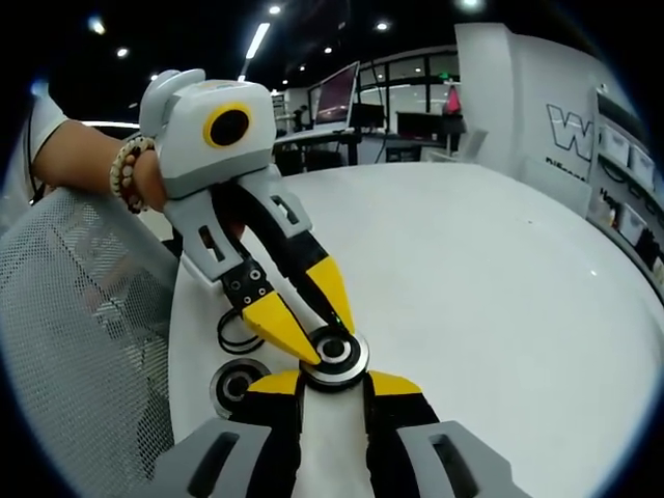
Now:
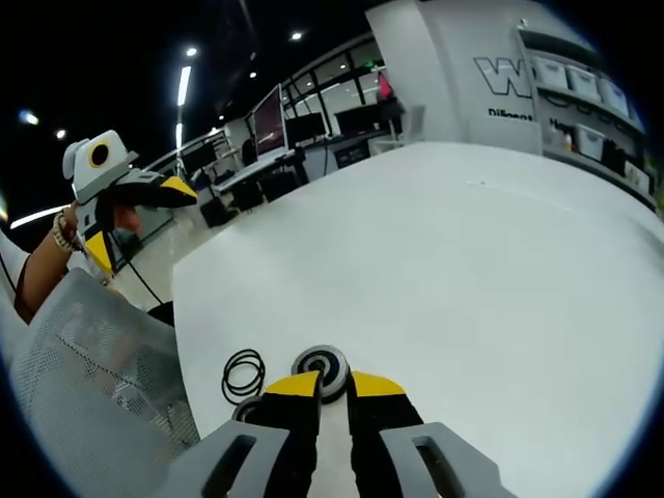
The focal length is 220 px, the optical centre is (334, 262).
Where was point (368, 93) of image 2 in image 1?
[435, 104]
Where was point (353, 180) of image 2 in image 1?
[405, 177]
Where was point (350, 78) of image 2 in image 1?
[422, 83]
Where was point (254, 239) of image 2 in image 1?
hidden
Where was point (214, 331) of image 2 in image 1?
hidden
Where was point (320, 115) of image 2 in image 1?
[382, 109]
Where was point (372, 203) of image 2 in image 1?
[421, 204]
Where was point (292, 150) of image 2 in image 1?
[351, 128]
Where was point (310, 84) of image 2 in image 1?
[381, 77]
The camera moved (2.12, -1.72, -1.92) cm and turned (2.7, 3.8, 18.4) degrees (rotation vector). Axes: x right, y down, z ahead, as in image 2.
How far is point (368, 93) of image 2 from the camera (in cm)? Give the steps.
Match in image 1: (435, 104)
Lens distortion: too large to triangulate
Depth: about 261.6 cm
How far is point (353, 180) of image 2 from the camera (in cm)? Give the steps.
Match in image 1: (405, 177)
Lens distortion: too large to triangulate
Depth: about 54.7 cm
